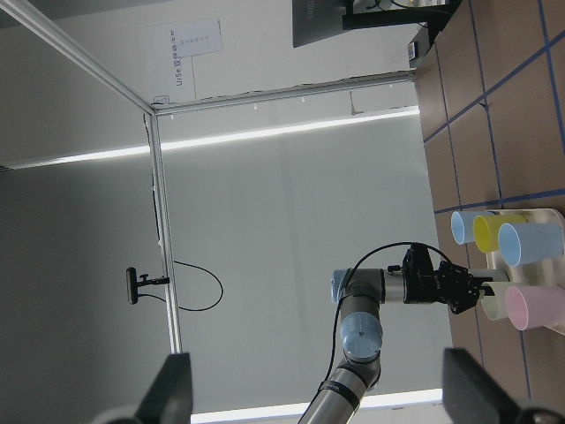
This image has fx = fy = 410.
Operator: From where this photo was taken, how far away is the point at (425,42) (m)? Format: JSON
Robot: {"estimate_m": 1.23}
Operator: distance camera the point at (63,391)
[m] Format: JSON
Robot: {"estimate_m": 2.37}
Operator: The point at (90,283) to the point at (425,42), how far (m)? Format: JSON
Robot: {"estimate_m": 2.16}
